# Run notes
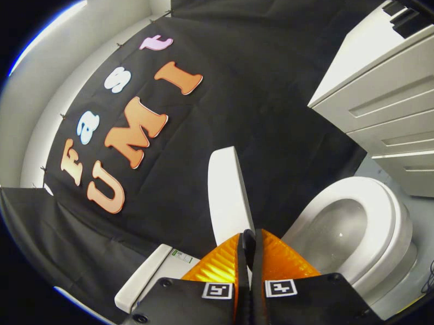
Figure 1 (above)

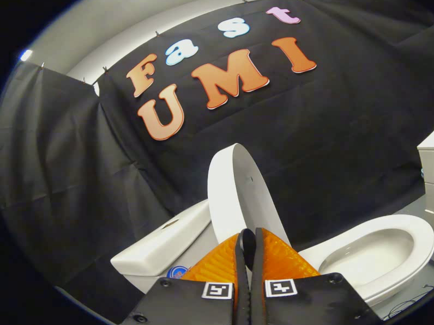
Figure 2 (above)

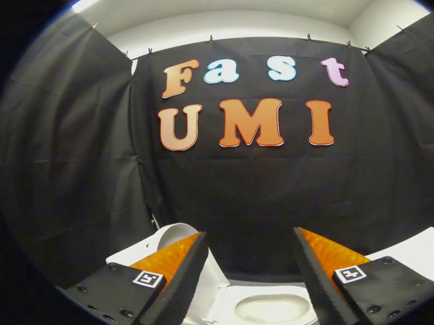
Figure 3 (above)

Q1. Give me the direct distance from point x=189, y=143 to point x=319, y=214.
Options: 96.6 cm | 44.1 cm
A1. 96.6 cm

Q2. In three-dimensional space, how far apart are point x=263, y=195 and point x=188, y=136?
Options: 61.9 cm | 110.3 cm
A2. 61.9 cm

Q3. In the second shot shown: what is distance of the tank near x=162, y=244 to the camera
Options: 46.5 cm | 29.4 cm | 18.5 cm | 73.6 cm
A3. 29.4 cm

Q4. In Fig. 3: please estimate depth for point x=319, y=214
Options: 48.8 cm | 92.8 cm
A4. 92.8 cm

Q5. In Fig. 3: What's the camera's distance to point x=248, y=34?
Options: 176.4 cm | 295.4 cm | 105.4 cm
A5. 105.4 cm

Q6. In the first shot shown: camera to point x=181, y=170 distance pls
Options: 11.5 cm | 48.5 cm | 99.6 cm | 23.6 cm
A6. 99.6 cm

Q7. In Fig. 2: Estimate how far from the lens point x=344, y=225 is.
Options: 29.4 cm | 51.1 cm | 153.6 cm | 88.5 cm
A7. 88.5 cm

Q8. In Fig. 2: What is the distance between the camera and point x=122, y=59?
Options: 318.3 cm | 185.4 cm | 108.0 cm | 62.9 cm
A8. 108.0 cm

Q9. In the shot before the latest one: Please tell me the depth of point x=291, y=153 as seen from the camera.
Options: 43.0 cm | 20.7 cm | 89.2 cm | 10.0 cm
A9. 89.2 cm

